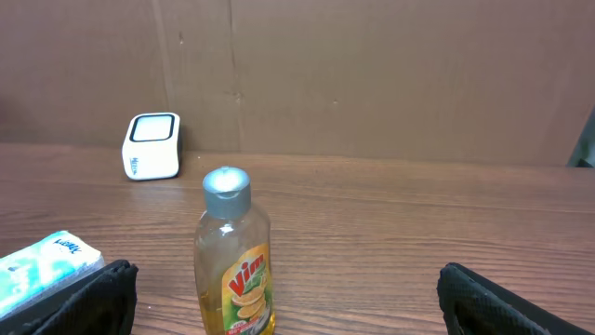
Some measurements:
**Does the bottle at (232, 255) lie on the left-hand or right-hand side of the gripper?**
Left

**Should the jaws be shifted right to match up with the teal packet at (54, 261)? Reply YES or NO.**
NO

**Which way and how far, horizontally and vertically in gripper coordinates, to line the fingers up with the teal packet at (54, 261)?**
0.161 m to the left, 0.070 m down

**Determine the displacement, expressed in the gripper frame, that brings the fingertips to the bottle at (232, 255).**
0.043 m to the left, 0.070 m down, 0.090 m forward

